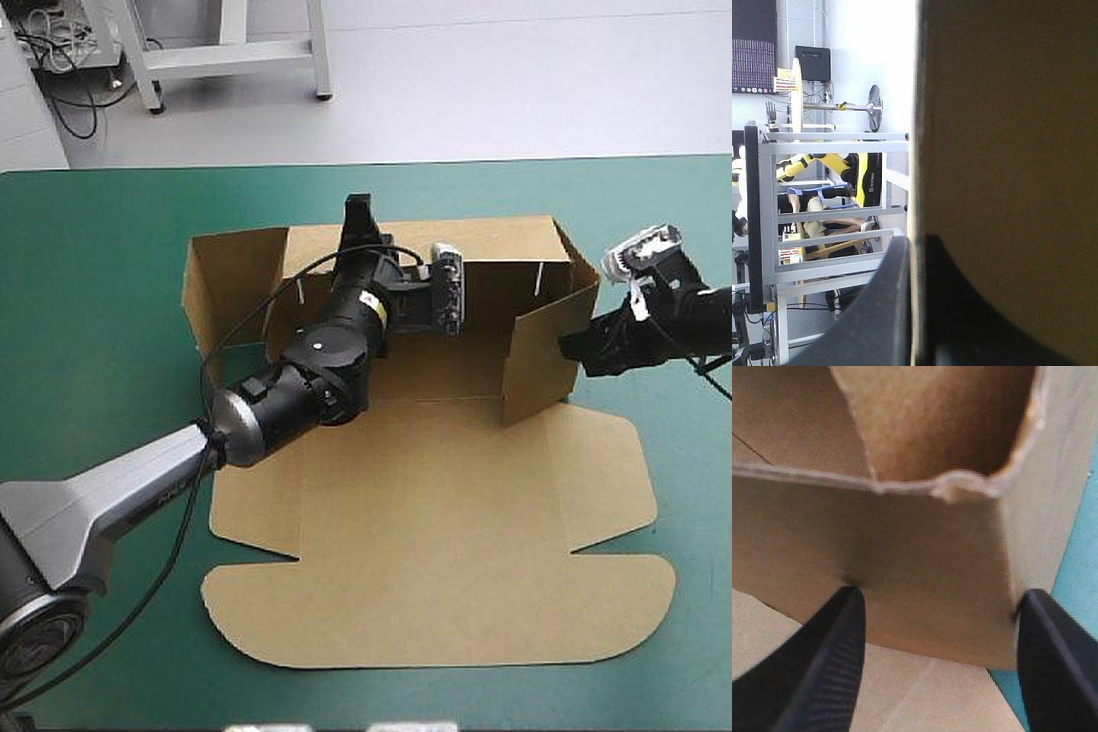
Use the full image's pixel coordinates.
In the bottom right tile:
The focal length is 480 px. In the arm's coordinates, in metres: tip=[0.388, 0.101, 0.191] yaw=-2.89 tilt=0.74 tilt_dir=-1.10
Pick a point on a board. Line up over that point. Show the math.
Board: pixel (917, 528)
Going straight down, the gripper lands at: (950, 628)
Gap right in the image: about 0.005 m (measured parallel to the ground, though from here the point appears left of the landing spot)
Gap up in the image: about 0.010 m
Image right, in the arm's axes = (cos(yaw), sin(yaw)) = (cos(-2.89), sin(-2.89)) = (-0.969, -0.249)
Image up, in the arm's axes = (-sin(yaw), cos(yaw)) = (0.249, -0.969)
Move = gap right * image right + gap up * image up = 0.005 * (-0.969, -0.249) + 0.010 * (0.249, -0.969) = (-0.002, -0.011) m
Target = tip + move = (0.388, 0.101) + (-0.002, -0.011) = (0.386, 0.090) m
Length of the move = sqrt((-0.002)^2 + (-0.011)^2) = 0.011 m
Lined up before the move (within 0.02 m)? 0.011 < 0.02, so yes
